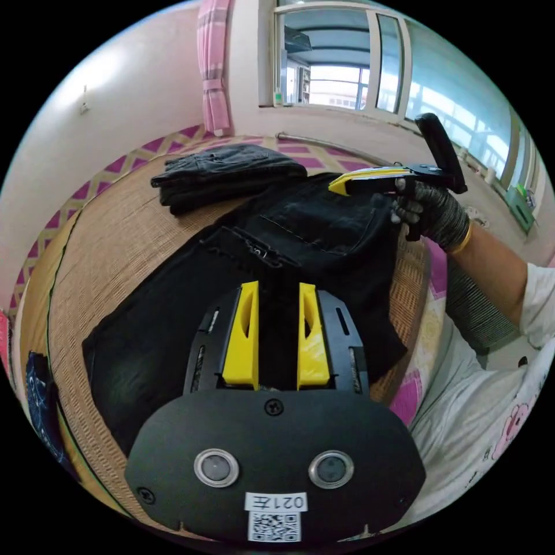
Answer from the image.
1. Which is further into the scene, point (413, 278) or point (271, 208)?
point (271, 208)
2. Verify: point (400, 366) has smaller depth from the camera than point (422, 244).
yes
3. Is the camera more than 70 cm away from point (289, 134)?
yes
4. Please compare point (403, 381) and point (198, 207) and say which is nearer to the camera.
point (403, 381)
